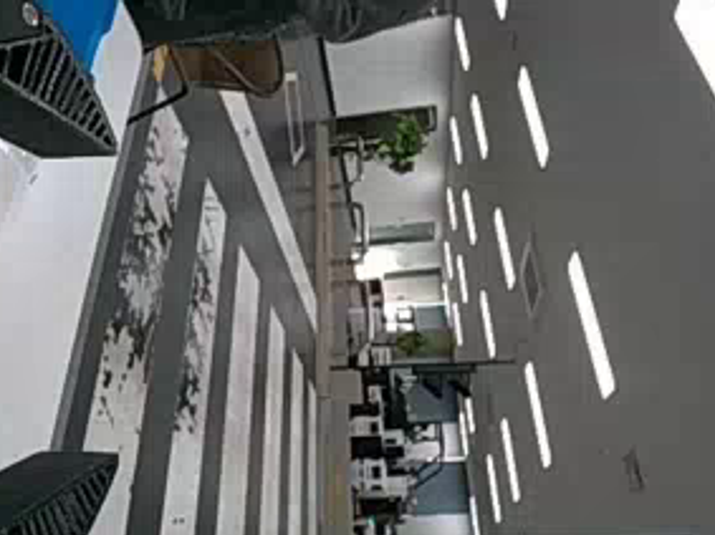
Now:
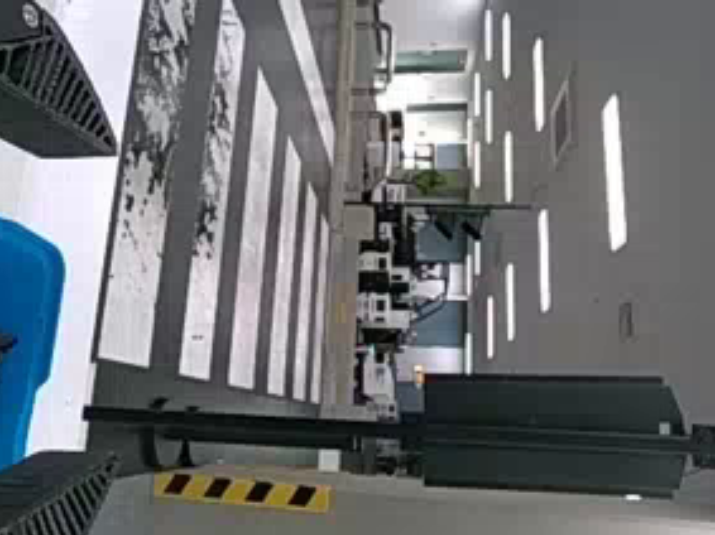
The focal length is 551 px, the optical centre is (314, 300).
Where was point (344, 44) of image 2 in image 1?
[321, 222]
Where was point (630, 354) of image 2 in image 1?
[646, 510]
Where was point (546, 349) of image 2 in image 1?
[556, 508]
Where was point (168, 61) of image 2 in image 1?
[151, 243]
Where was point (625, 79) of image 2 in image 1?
[585, 236]
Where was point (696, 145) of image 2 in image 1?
[661, 292]
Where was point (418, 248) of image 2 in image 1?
[409, 409]
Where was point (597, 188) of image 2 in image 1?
[576, 338]
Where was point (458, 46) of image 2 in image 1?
[426, 219]
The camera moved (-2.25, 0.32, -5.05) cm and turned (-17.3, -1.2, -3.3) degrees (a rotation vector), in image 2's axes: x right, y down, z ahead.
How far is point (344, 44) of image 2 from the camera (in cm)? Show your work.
Match in image 1: (321, 222)
Lens distortion: small
Corrected for the turn = (321, 222) rotated by (17.3, 1.2, 3.3) degrees = (344, 40)
Disparity in y = 40 - 44 = -4 px, too small to triangulate
Depth by eye ~ 749.6 cm
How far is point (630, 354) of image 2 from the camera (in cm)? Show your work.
Match in image 1: (646, 510)
Lens distortion: small
Corrected for the turn = (646, 510) rotated by (17.3, 1.2, 3.3) degrees = (631, 353)
Disparity in x = 631 - 630 = 1 px, too small to triangulate
Depth by eye ~ 405.7 cm
